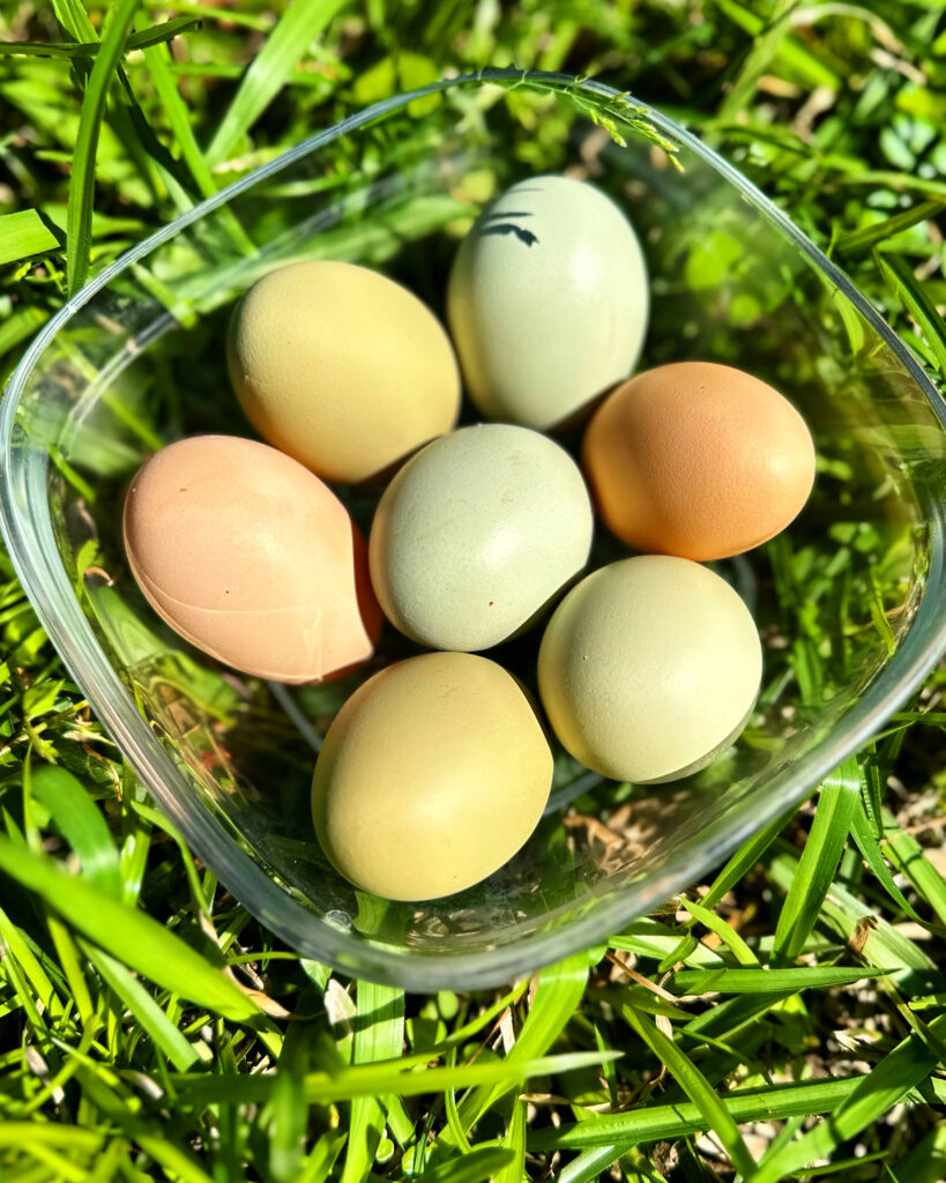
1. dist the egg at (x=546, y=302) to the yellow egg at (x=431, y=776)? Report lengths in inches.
Just about 4.5 inches.
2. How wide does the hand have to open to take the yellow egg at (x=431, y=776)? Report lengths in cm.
I'd say 4.6 centimeters.
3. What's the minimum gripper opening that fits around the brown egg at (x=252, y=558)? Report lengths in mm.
Maybe 44 millimeters.
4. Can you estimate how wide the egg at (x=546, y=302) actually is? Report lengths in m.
Maybe 0.047 meters.
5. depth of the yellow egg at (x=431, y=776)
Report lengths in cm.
The camera is 26.1 centimeters from the yellow egg at (x=431, y=776).
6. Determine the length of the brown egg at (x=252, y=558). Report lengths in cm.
Roughly 6.3 centimeters at its longest.
